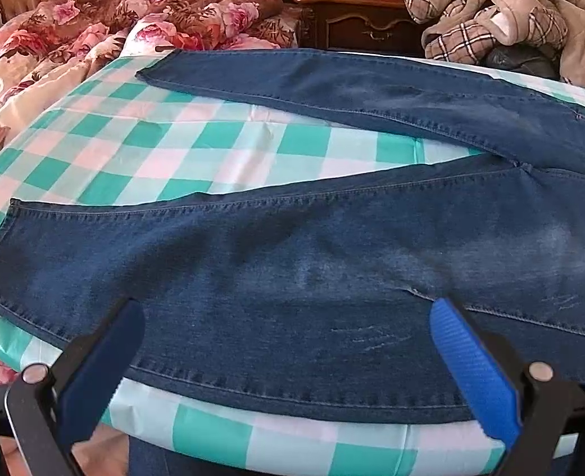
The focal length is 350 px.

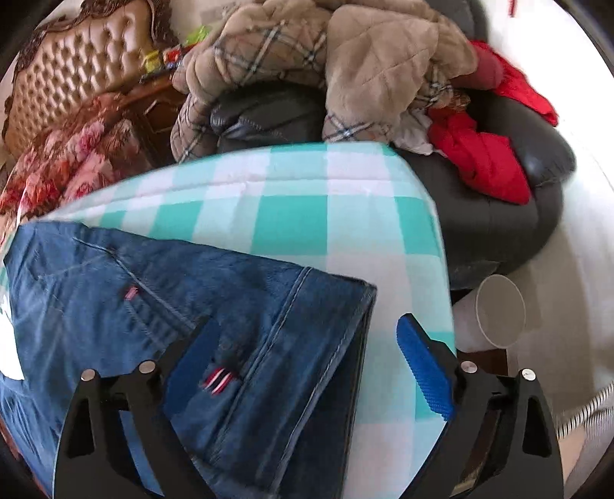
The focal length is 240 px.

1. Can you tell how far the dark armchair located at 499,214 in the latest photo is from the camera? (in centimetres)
The dark armchair located at 499,214 in the latest photo is at a depth of 37.9 cm.
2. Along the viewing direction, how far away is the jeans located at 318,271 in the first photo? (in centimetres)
Seen from the camera, the jeans located at 318,271 in the first photo lies at a depth of 28.7 cm.
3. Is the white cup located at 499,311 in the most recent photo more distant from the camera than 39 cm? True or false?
True.
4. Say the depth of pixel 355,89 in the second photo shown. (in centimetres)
The range from the camera to pixel 355,89 in the second photo shown is 30.5 cm.
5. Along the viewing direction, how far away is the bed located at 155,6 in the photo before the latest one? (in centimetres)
The z-distance from the camera to the bed located at 155,6 in the photo before the latest one is 98.0 cm.
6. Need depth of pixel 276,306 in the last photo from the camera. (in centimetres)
From where the picture was taken, pixel 276,306 in the last photo is about 14.0 cm away.
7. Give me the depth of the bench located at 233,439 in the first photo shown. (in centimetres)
The bench located at 233,439 in the first photo shown sits 21.2 cm from the camera.
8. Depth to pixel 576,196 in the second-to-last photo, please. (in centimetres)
From the look of it, pixel 576,196 in the second-to-last photo is 31.1 cm from the camera.
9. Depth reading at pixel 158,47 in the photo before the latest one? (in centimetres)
The depth of pixel 158,47 in the photo before the latest one is 68.3 cm.
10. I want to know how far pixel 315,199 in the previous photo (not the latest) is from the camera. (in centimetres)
Measured from the camera, pixel 315,199 in the previous photo (not the latest) is 33.3 cm away.
